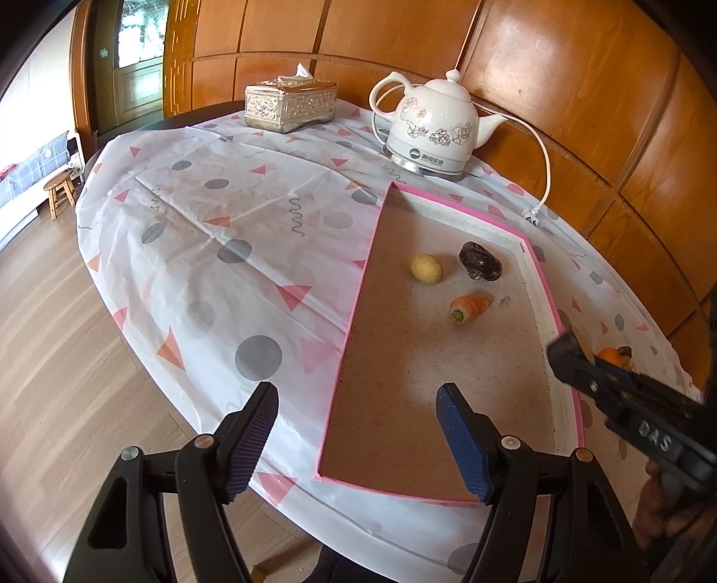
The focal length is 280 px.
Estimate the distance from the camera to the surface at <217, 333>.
~16.9cm
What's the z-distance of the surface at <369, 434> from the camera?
~14.7cm
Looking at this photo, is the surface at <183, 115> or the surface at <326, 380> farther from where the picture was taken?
The surface at <183, 115>
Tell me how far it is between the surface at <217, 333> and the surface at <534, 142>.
~58.4cm
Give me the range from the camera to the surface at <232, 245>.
~21.6cm
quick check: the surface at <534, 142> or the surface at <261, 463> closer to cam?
The surface at <261, 463>
